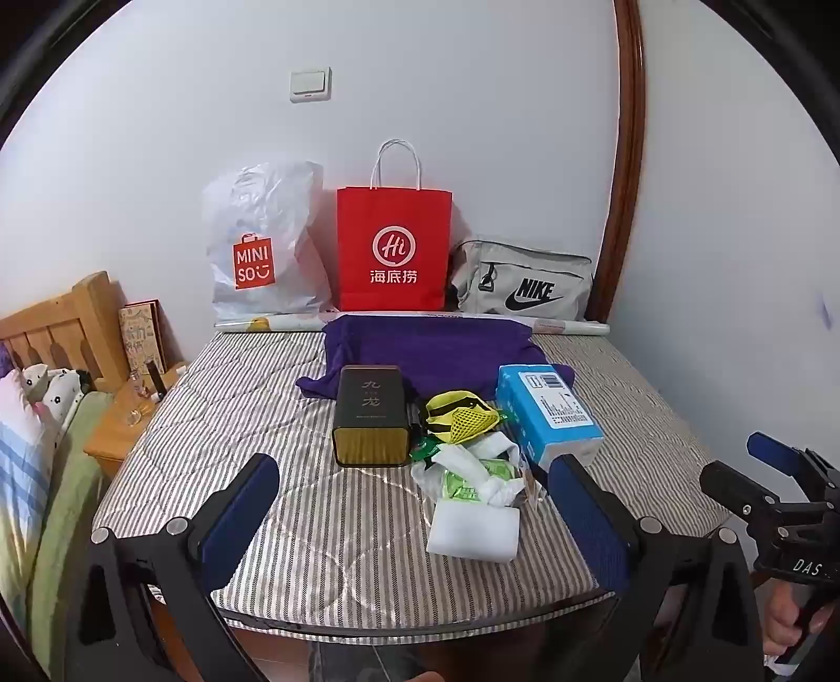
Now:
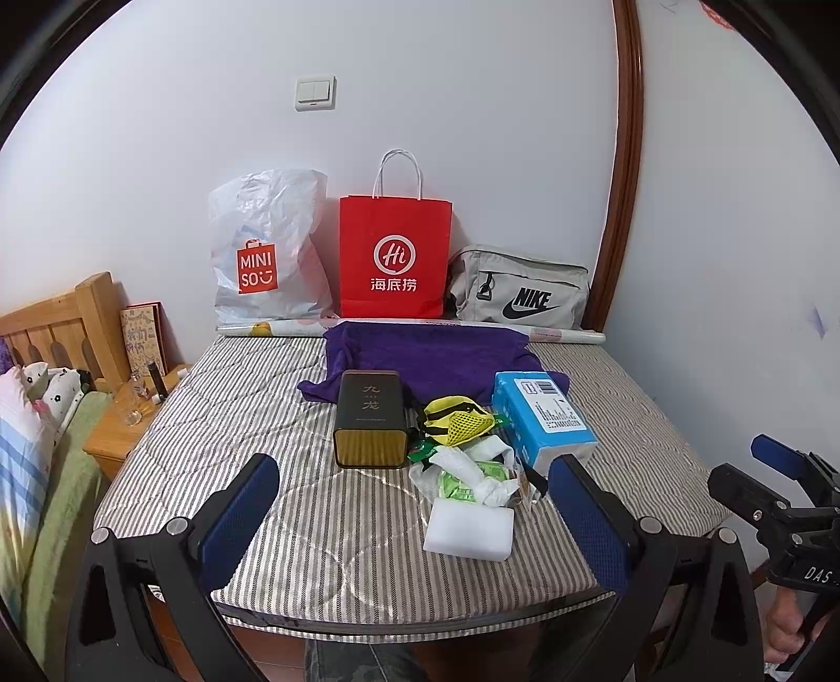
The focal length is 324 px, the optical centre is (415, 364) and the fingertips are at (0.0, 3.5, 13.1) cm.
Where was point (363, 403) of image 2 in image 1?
[363, 400]
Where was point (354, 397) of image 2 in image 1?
[354, 393]
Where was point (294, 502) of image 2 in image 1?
[293, 503]
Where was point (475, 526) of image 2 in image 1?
[480, 526]
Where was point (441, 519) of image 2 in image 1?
[444, 520]
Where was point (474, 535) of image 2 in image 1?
[479, 536]
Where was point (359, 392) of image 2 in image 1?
[359, 387]
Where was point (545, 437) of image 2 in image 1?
[550, 433]
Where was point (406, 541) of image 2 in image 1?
[409, 543]
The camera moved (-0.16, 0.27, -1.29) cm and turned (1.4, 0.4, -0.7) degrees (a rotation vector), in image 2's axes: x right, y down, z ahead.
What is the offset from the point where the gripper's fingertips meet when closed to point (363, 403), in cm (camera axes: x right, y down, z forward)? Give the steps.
Match in image 1: (363, 400)
Lens distortion: small
Corrected for the turn = (363, 400) rotated by (-1.4, -0.4, 0.7) degrees = (360, 407)
Disparity in y = 407 - 403 = 4 px, too small to triangulate
Depth by eye ≈ 36.3 cm
Right of the camera ≈ -5.9 cm
Down from the camera ≈ 4.5 cm
From the fingertips = (right, down, depth) - fingertips = (-5.9, 4.5, 36.3) - (0.0, 3.5, 13.1) = (-5.9, 1.0, 23.2) cm
Would the fingertips close on that exact spot? no
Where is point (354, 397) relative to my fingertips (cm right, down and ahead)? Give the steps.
Match in image 1: (354, 393)
Lens distortion: small
Corrected for the turn = (354, 393) rotated by (-1.4, -0.4, 0.7) degrees = (351, 400)
Disparity in x = 351 - 354 = -3 px, too small to triangulate
Depth by eye ≈ 37.4 cm
Right of the camera = (x - centre x) × depth / focal length = (354 - 415) × 37.4 / 324 = -7.0 cm
Down from the camera = (y - centre y) × depth / focal length = (397 - 364) × 37.4 / 324 = 3.8 cm
From the fingertips = (right, down, depth) - fingertips = (-7.0, 3.8, 37.4) - (0.0, 3.5, 13.1) = (-7.0, 0.3, 24.3) cm
Would the fingertips close on that exact spot? no
